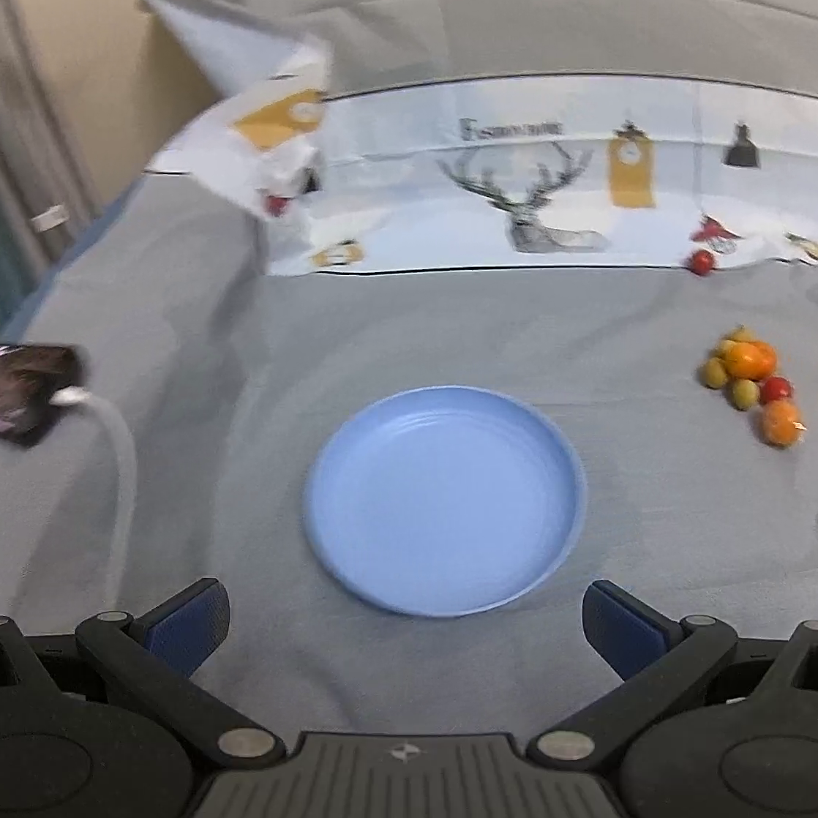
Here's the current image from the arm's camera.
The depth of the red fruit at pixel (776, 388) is 408 mm.
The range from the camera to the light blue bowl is 397 mm.
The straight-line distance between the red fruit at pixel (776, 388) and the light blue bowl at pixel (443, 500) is 319 mm.
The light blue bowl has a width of 199 mm.
